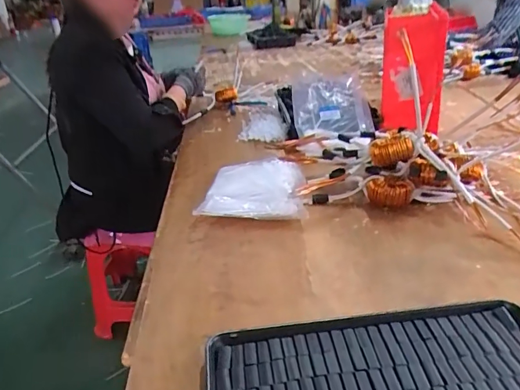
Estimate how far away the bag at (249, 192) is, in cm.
88.0
